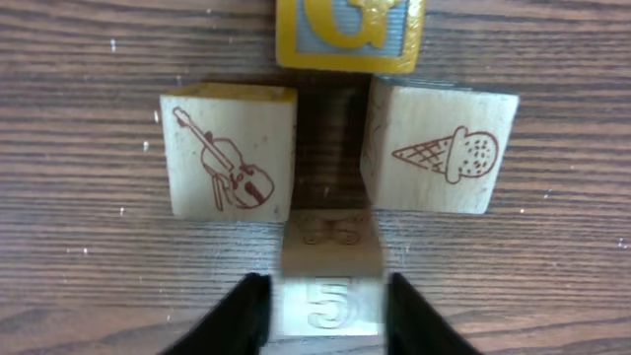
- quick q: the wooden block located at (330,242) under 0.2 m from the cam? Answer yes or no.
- Yes.
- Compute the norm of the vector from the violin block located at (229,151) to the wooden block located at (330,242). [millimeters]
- Approximately 42 mm.
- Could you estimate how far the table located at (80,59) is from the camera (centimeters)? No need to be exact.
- Approximately 10 cm.
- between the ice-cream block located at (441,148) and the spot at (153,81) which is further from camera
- The spot at (153,81).
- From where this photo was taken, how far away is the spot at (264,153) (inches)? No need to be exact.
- Approximately 3 in.
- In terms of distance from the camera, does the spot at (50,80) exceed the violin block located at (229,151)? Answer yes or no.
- Yes.
